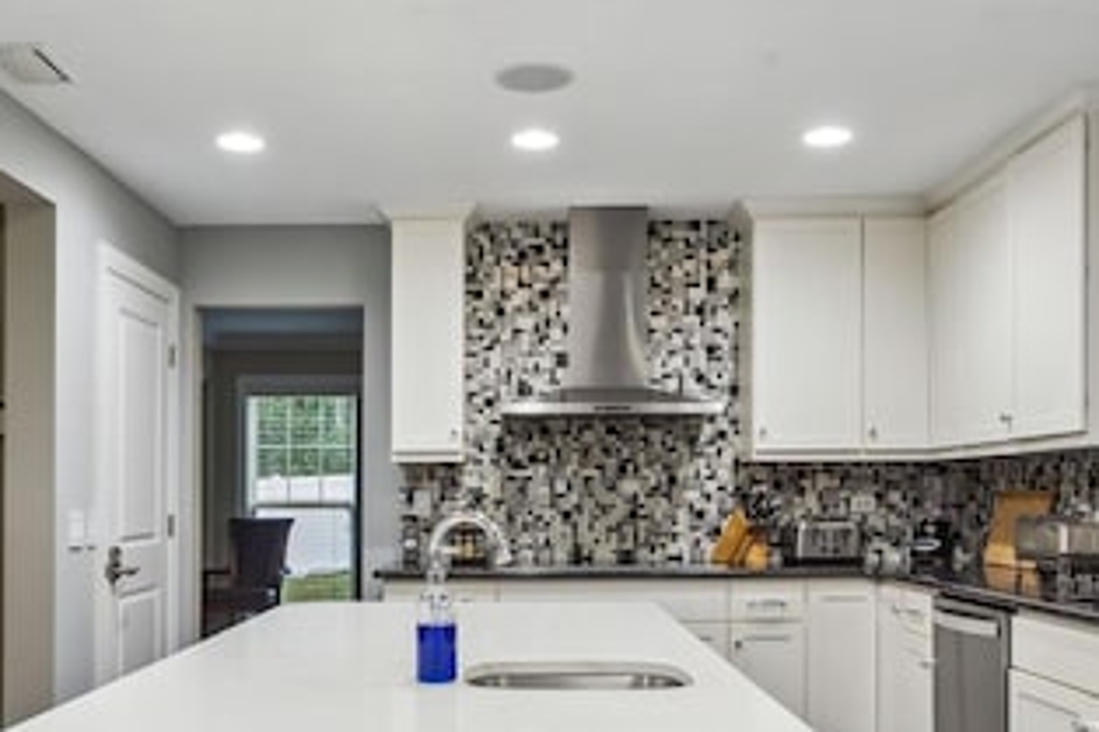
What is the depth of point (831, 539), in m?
4.87
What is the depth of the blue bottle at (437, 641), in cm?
190.3
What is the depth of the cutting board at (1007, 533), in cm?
435.2
